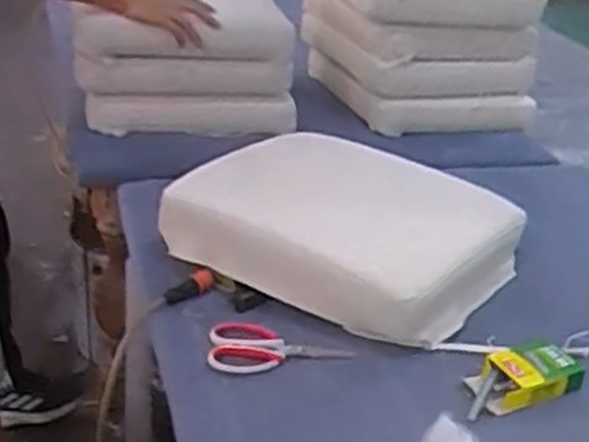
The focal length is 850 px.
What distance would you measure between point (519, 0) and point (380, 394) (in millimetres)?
1065

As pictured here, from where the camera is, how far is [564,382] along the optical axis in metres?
1.090

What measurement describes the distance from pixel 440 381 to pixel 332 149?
531 mm

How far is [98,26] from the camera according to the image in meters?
1.677

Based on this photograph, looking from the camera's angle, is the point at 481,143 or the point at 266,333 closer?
the point at 266,333

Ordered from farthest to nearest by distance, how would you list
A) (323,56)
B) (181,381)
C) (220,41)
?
(323,56)
(220,41)
(181,381)

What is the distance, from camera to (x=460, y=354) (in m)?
1.171

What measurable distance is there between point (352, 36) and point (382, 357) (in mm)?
926

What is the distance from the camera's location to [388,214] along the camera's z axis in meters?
1.360

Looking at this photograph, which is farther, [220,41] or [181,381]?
[220,41]

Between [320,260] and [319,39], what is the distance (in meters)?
1.054

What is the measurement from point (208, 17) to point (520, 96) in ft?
2.419

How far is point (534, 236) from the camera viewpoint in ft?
5.129

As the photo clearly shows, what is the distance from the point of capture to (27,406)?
207.4 cm

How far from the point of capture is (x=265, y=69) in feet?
5.719

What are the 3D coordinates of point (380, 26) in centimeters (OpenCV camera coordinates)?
(17.9, -40.4, 176.5)

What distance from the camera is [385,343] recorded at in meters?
1.176

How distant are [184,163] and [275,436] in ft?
2.629

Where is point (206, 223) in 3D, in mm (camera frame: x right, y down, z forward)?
(-126, 3, 1234)

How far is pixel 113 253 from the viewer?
209.1 cm

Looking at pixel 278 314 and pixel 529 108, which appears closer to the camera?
pixel 278 314

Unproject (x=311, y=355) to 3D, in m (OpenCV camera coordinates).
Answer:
(0.023, 0.182, 1.149)

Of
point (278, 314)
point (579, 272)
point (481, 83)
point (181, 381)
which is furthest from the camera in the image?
point (481, 83)
